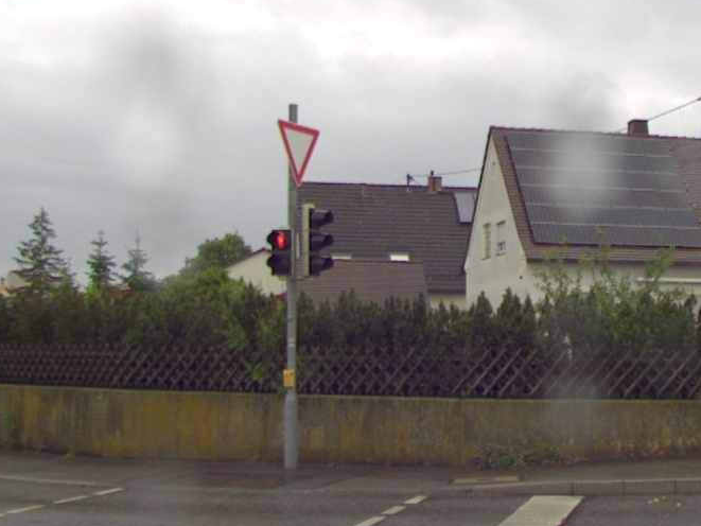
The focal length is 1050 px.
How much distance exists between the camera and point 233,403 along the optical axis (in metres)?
13.6

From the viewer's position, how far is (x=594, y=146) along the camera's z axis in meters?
38.2

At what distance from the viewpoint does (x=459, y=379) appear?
491 inches

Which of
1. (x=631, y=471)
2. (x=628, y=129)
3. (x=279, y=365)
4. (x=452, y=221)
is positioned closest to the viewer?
(x=631, y=471)

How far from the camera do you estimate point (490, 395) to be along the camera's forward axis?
12.4m

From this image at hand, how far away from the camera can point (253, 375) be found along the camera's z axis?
13.5 m

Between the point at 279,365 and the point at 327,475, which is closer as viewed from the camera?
the point at 327,475

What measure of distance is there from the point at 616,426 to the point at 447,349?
2168mm

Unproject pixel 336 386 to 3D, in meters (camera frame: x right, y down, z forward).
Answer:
(-0.16, 1.53, 13.49)

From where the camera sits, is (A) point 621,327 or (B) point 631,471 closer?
(B) point 631,471

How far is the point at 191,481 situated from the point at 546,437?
411 cm

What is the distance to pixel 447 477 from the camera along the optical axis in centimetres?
1125

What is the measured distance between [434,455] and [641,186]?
26822mm

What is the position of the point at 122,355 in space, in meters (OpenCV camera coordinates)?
(-3.06, 1.21, 14.38)

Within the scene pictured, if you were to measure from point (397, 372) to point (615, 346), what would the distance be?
8.70 feet

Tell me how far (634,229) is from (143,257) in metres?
20.9

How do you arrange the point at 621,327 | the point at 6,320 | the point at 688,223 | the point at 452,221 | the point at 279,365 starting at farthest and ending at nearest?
the point at 452,221 → the point at 688,223 → the point at 6,320 → the point at 279,365 → the point at 621,327

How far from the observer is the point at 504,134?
38011mm

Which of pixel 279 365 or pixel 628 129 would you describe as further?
pixel 628 129

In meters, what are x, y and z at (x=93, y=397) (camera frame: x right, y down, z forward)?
(-3.50, 1.78, 14.58)

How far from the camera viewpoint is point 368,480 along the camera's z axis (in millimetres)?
11087

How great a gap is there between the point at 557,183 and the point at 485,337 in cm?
2497

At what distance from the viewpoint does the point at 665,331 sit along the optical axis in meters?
12.5
